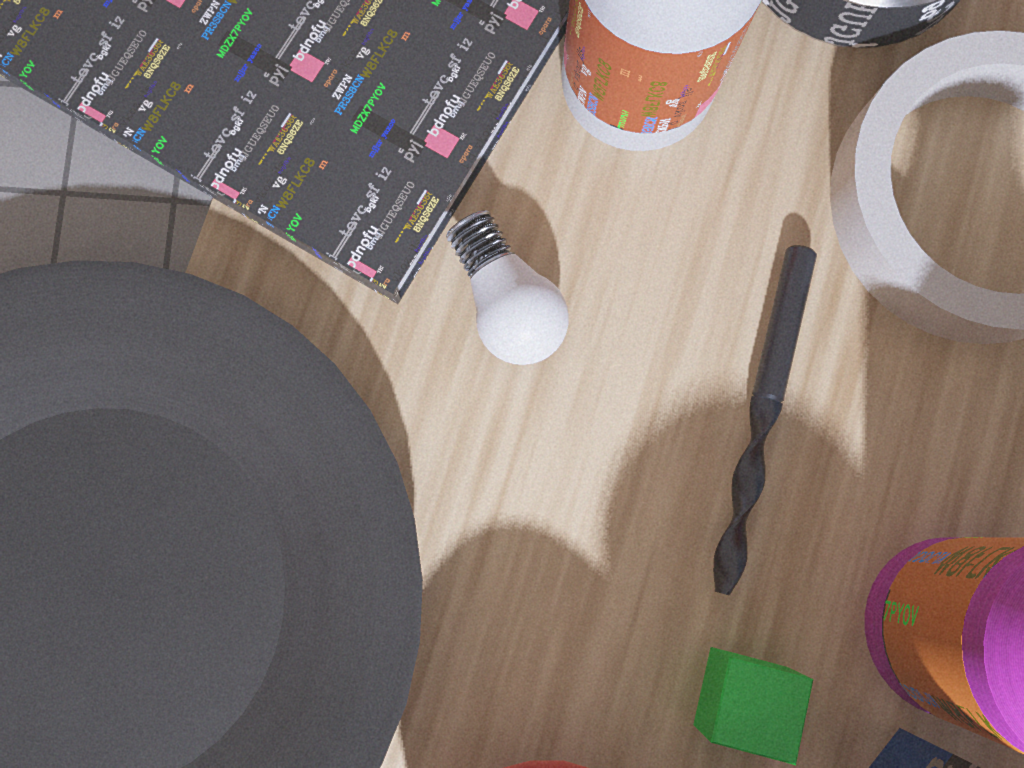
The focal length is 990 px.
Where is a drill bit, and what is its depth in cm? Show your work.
Location: (764, 409)
Edges: (722, 593), (802, 246)
Apparent size = sqrt((802 - 722)^2 + (593 - 246)^2) = 356 px
True size ≈ 11.5 cm
Depth = focal length * true size / apparent size = 990 * 11.5 / 356 = 32.0 cm
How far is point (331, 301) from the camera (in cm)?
32.9
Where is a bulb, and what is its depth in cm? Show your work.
Location: (508, 294)
Edges: (485, 210), (537, 361)
Apparent size = sqrt((537 - 485)^2 + (361 - 210)^2) = 160 px
True size ≈ 5.2 cm
Depth = focal length * true size / apparent size = 990 * 5.2 / 160 = 32.2 cm
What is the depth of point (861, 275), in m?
0.329
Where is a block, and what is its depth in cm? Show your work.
Location: (753, 705)
Edges: (700, 692), (804, 719)
Apparent size = sqrt((804 - 700)^2 + (719 - 692)^2) = 107 px
True size ≈ 3.2 cm
Depth = focal length * true size / apparent size = 990 * 3.2 / 107 = 29.6 cm
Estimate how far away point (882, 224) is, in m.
0.310
